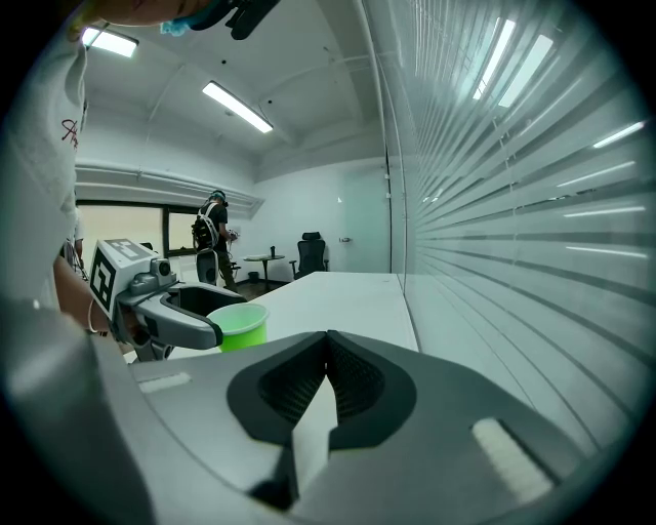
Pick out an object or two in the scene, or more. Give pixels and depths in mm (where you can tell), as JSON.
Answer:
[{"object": "standing person", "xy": [215, 243]}, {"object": "office chair", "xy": [312, 251], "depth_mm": 2846}]

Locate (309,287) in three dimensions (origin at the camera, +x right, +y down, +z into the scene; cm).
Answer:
(-10.1, 15.1, 78.3)

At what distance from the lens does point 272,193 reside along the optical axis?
3.382 meters

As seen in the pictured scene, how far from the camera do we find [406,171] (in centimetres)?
57.3

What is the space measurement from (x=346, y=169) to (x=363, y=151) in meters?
0.474

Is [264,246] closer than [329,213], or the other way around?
[329,213]

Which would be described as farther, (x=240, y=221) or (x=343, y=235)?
(x=240, y=221)

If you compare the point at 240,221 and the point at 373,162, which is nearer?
the point at 373,162

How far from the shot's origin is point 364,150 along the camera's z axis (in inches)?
99.83

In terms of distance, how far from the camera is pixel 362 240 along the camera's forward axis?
2697 millimetres

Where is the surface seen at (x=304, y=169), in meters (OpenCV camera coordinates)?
(-0.506, -1.869, 3.022)

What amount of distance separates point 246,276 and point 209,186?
7.456 ft

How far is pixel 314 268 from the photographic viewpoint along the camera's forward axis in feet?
9.216

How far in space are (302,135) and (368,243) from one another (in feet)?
9.289

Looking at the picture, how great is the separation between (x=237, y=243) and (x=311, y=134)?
3025 mm

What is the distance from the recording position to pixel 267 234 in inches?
138.24

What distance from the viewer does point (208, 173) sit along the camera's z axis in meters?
2.440

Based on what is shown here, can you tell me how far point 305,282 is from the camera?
0.886 m
